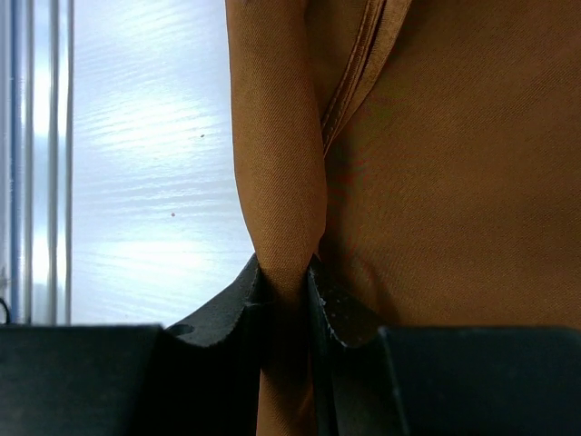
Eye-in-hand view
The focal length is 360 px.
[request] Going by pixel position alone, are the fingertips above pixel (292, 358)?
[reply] yes
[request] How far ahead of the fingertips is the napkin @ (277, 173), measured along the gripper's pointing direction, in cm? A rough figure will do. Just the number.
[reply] 1
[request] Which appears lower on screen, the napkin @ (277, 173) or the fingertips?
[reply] the fingertips
